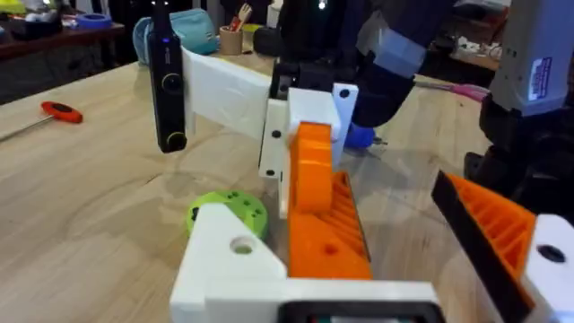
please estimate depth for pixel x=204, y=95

9.9 in.

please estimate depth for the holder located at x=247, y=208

13.6 in.

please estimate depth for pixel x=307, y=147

5.6 in.

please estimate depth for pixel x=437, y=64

65.1 in.

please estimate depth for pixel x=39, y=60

96.9 in.

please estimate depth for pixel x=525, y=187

15.3 in.

